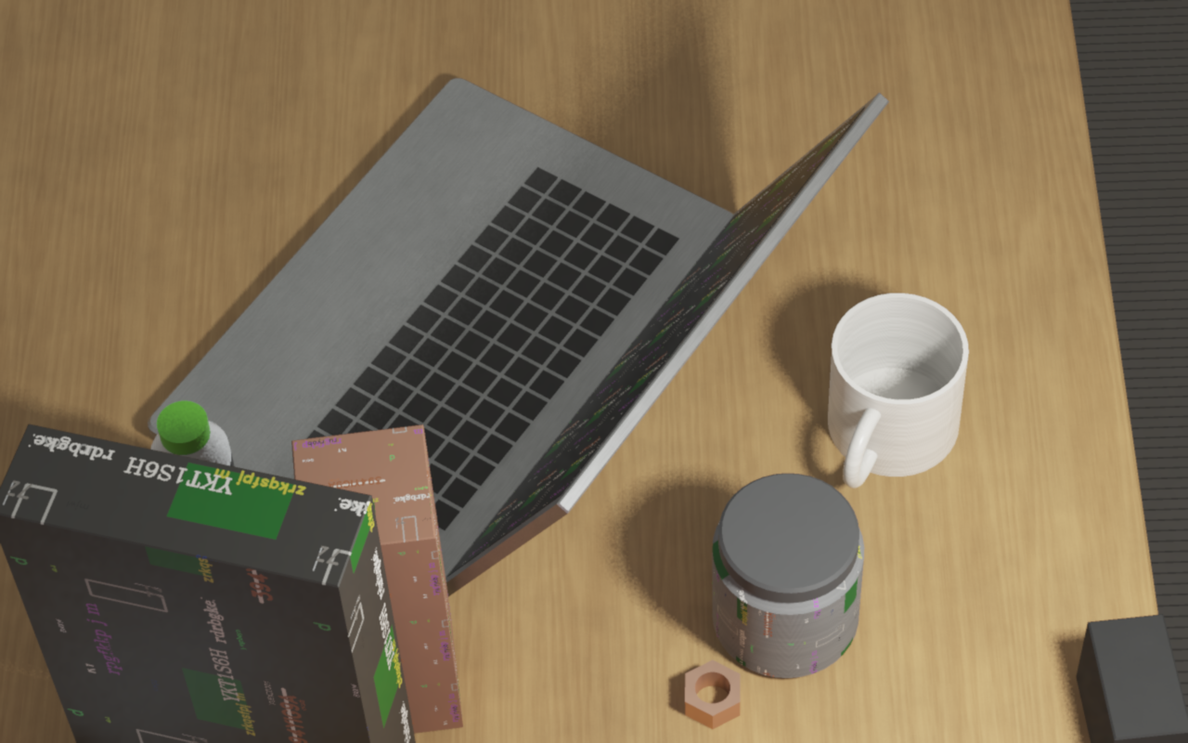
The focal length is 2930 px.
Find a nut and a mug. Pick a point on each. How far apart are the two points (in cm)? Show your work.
Nut: at (712, 678), depth ≈ 171.9 cm
Mug: at (897, 367), depth ≈ 184.6 cm
Offset across the image ≈ 21.9 cm
Depth offset = 184.6 - 171.9 = 12.7 cm
Total distance = √(offset across the image² + depth offset²) = √(21.9² + 12.7²) = 25.3 cm
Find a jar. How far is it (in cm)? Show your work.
Location: (787, 575)
Edges: (787, 473), (787, 677)
Apparent span = 677 - 473 = 204 px
Actual span ≈ 12.3 cm
Distance from the camera = focal length · actual span / apparent span = 2930 · 12.3 / 204 = 176.7 cm
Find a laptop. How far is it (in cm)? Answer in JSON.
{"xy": [494, 312], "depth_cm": 187.2}
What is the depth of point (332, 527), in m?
1.455
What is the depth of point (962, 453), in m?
1.814
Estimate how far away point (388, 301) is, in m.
1.880
